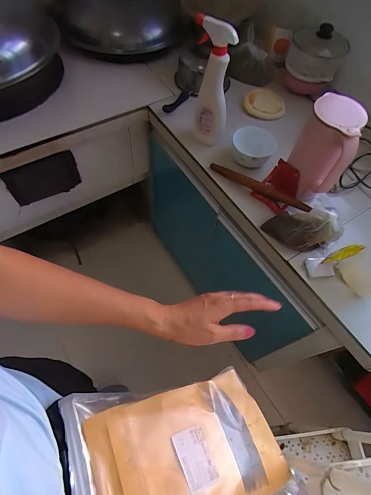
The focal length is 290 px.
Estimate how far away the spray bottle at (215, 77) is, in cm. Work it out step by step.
Edges: (215, 18), (212, 145)
Physical span ~ 29.3 cm
Span in pixels = sqrt((215 - 212)**2 + (145 - 18)**2) = 127 px
Distance = focal length * physical span / span in pixels = 290 * 29.3 / 127 = 66.9 cm
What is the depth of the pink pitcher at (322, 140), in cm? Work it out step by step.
Edges: (350, 97), (300, 200)
Physical span ~ 24.4 cm
Span in pixels = sqrt((350 - 300)**2 + (200 - 97)**2) = 114 px
Distance = focal length * physical span / span in pixels = 290 * 24.4 / 114 = 62.1 cm
